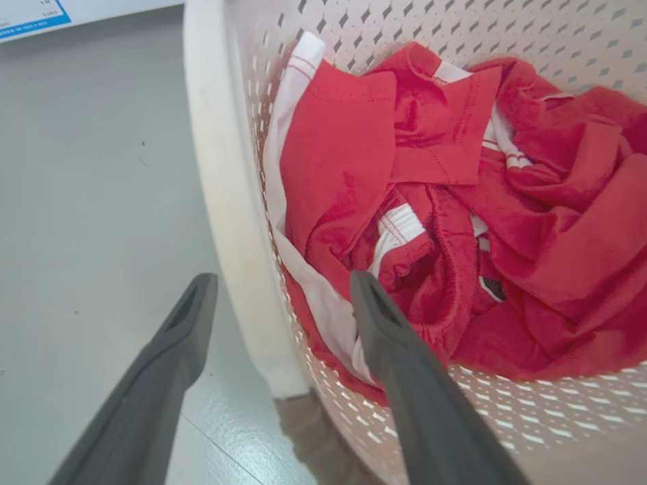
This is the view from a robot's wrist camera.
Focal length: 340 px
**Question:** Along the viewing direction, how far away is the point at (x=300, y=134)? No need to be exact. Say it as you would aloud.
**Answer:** One hundred fifty-nine millimetres.

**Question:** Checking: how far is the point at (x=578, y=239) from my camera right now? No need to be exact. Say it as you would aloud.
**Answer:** One hundred seventy-four millimetres.

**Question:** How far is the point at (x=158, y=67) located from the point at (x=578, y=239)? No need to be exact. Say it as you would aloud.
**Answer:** Two hundred seventy millimetres.

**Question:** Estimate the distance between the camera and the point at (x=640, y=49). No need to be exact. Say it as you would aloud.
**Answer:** One hundred ninety-four millimetres.

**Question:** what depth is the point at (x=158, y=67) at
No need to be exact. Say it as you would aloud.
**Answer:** Two hundred twenty-four millimetres.

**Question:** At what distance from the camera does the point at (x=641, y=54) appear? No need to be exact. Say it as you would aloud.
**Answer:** One hundred ninety-five millimetres.

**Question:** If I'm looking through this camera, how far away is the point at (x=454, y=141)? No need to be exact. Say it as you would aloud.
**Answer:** One hundred ninety-eight millimetres.

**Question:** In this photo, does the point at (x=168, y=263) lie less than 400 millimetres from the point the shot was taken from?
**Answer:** Yes.

